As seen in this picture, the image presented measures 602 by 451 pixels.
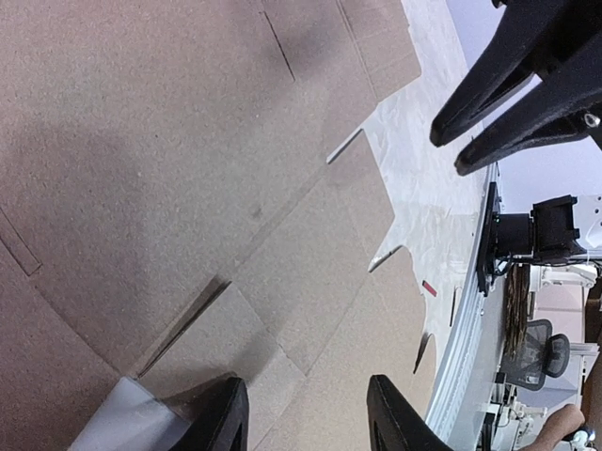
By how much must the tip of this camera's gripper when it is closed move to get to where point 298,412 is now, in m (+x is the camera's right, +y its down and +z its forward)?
(-0.003, 0.026, 0.029)

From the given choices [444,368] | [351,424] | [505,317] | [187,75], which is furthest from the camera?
[505,317]

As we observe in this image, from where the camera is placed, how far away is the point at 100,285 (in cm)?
6.9

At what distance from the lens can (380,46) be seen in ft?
0.60

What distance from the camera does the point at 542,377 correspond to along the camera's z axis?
172.8 centimetres

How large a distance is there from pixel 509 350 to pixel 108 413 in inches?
35.48

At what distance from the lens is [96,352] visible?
0.07 meters

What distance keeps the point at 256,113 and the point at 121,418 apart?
0.340 ft

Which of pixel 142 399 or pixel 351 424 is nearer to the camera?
pixel 142 399

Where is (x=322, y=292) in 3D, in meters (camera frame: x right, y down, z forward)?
(0.008, 0.028, 0.136)

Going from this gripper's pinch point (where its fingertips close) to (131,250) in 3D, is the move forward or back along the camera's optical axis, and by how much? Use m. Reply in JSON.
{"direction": "back", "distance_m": 0.018}

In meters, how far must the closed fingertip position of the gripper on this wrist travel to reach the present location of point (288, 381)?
0.03

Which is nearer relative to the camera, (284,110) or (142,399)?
(142,399)

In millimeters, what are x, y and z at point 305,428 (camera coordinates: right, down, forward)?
(1, 88, 126)

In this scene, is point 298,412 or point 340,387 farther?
point 340,387

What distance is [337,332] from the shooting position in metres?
0.14

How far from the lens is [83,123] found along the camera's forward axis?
65 mm

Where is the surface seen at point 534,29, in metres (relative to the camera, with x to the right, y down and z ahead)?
(0.065, -0.055, 0.065)

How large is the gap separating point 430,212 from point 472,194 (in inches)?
6.94

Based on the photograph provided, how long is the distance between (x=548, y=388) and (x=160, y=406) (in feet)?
12.62

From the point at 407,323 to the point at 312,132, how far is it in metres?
0.14

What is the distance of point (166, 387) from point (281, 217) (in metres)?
0.07

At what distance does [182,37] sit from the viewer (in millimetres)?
84

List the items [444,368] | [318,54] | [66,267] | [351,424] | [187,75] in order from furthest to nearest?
[444,368] → [351,424] → [318,54] → [187,75] → [66,267]

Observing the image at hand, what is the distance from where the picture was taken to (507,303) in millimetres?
687

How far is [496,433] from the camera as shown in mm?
754

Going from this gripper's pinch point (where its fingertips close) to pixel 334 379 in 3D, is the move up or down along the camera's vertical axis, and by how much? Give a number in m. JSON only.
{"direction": "down", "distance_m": 0.020}
